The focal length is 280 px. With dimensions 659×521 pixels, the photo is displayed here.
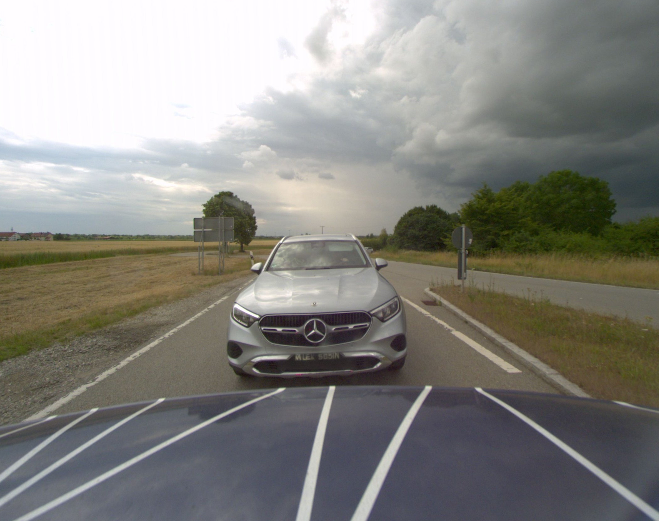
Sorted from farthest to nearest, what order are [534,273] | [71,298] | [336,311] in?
[534,273]
[71,298]
[336,311]

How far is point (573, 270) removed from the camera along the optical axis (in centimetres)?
1369

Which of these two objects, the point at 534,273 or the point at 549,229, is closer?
the point at 534,273

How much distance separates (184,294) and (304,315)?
8254 mm

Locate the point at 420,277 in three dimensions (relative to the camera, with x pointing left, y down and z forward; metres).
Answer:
(-3.99, 0.72, 12.50)

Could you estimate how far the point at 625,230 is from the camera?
61.9 feet

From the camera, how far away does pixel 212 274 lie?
14285 mm

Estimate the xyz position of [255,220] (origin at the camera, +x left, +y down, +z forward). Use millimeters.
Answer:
(12052, -6616, 46258)

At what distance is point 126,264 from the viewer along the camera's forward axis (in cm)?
2025

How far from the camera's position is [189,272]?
16169 mm

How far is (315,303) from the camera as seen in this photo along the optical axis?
296cm

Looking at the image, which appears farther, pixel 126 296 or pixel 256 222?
pixel 256 222

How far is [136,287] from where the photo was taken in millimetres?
11530

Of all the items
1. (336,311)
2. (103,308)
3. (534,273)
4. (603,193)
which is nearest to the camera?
(336,311)

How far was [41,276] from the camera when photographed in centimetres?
1509

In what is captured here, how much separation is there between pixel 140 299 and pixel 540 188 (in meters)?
33.0

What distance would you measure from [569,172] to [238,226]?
36.2 metres

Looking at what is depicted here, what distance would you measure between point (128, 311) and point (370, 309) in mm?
7259

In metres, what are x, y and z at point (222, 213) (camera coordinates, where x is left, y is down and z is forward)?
(13.65, -6.01, 36.07)

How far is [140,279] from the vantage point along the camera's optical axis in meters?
14.0

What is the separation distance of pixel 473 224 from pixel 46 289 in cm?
2759

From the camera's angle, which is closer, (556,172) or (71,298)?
(71,298)

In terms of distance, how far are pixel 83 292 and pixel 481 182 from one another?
88.1 ft
